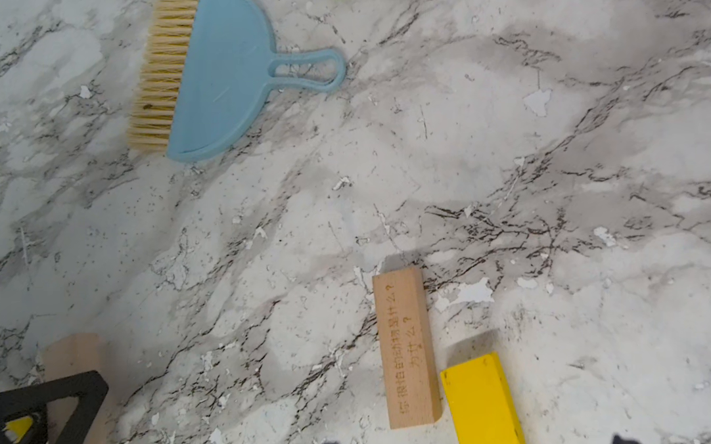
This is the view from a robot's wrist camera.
- the tan block at [405, 347] or the surface at [77, 85] nearer camera: the tan block at [405, 347]
- the surface at [73, 318] or the surface at [256, 270] nearer camera: the surface at [256, 270]
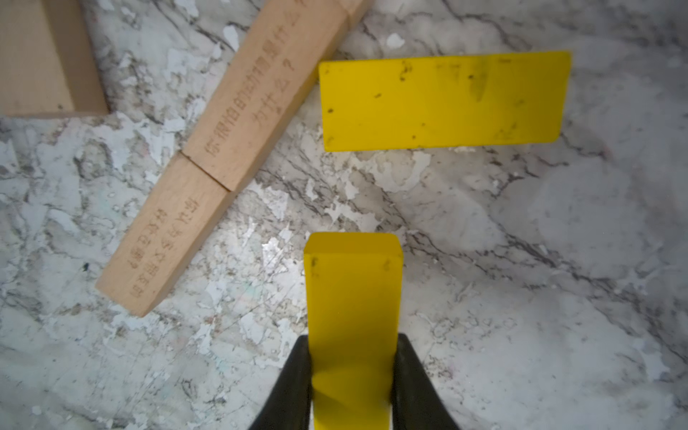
- the surface at [378, 15] or the surface at [406, 305] nearer camera: the surface at [378, 15]
- the laid yellow block at [442, 100] or the surface at [352, 321] nearer camera: the surface at [352, 321]
